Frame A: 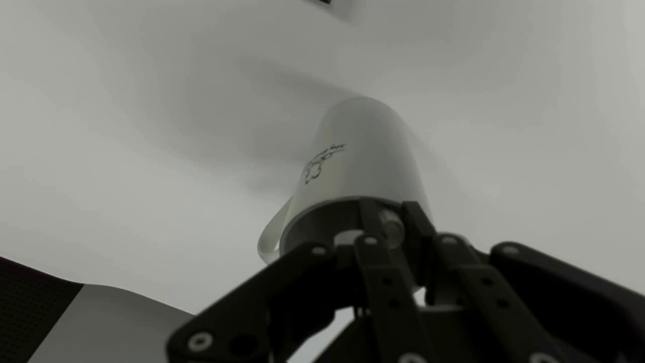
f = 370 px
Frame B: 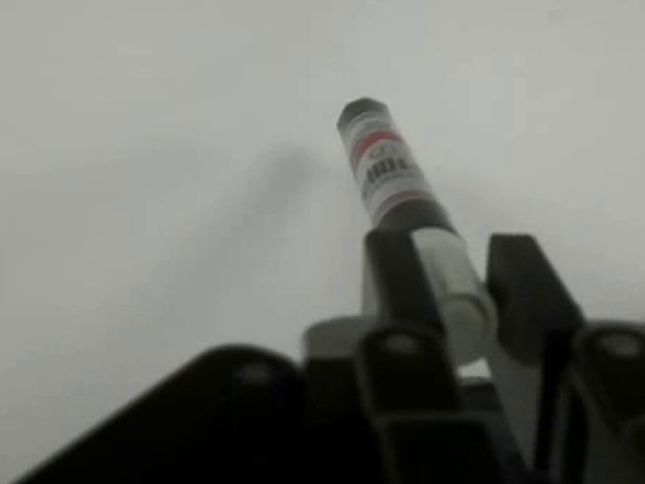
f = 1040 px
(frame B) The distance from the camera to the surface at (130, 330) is 341 millimetres.
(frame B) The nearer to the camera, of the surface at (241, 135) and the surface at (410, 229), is the surface at (410, 229).
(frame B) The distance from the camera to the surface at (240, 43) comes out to 344 millimetres.
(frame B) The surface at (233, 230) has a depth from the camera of 345 millimetres.
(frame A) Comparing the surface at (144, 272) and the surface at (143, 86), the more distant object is the surface at (144, 272).
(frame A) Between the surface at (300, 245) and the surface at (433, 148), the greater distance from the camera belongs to the surface at (433, 148).
